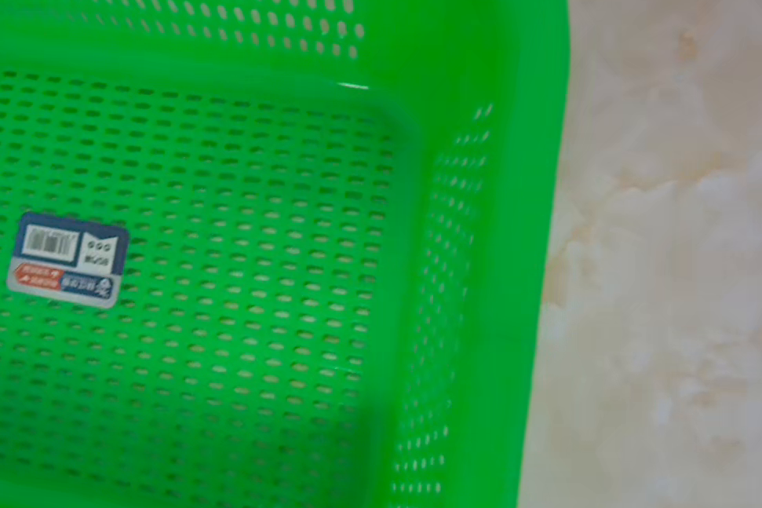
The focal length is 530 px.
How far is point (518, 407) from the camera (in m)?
0.131
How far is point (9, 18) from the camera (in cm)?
24.3
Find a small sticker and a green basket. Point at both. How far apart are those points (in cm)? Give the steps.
Small sticker: at (69, 255), depth ≈ 24.4 cm
Green basket: at (216, 29), depth ≈ 22.7 cm
Gap in the image plane ≈ 11.6 cm
Depth gap = 24.4 - 22.7 = 1.7 cm
Distance = sqrt(gap in the image plane^2 + depth gap^2) = sqrt(11.6^2 + 1.7^2) = 11.7 cm
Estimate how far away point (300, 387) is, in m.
0.229
